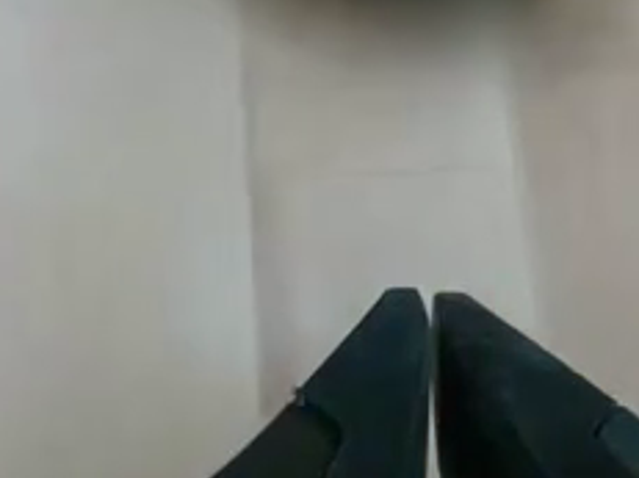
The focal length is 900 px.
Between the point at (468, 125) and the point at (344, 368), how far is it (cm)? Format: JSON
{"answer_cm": 10.5}
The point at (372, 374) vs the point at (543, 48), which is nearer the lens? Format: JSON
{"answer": "point at (372, 374)"}
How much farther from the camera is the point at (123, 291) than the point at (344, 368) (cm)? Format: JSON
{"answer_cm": 7.6}
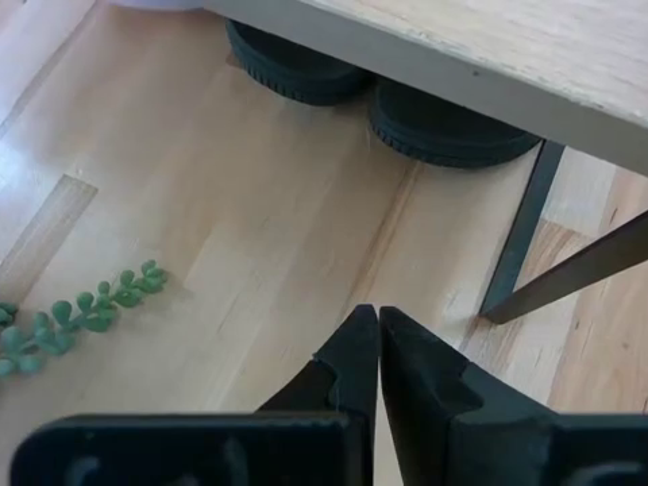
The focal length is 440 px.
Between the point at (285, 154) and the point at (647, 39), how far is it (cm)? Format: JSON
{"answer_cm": 18.1}
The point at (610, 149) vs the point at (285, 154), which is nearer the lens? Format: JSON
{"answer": "point at (610, 149)"}
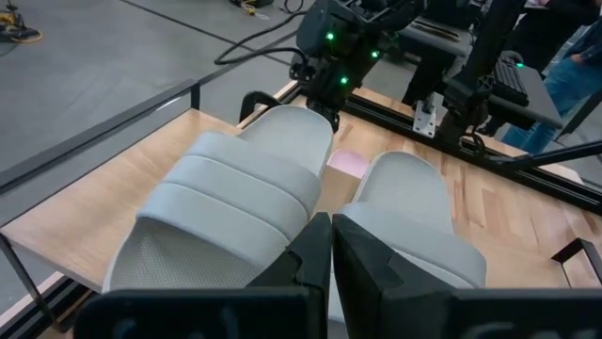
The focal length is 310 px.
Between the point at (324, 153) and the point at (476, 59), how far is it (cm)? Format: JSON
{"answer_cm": 46.7}
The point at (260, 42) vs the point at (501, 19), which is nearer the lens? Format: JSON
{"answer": "point at (501, 19)"}
